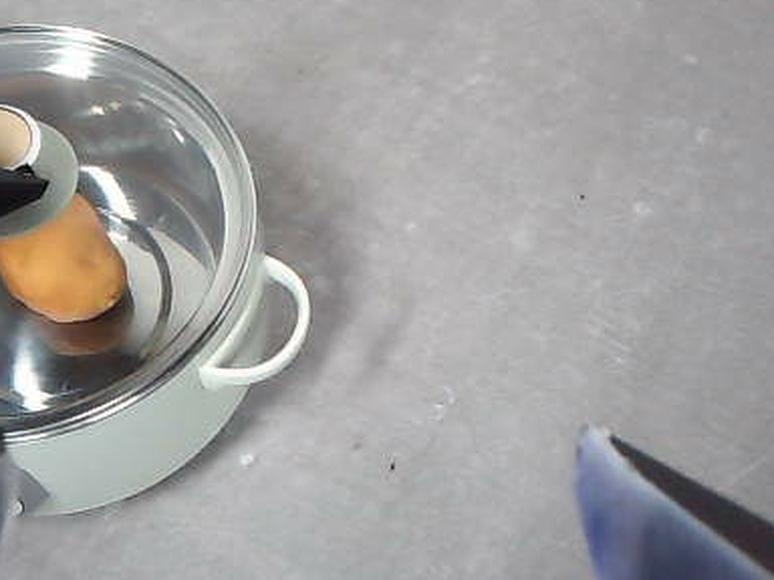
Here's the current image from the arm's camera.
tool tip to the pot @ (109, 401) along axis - 24.6 centimeters
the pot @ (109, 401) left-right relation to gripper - left
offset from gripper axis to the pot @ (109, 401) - 8.4 centimeters left; 13.0 centimeters down
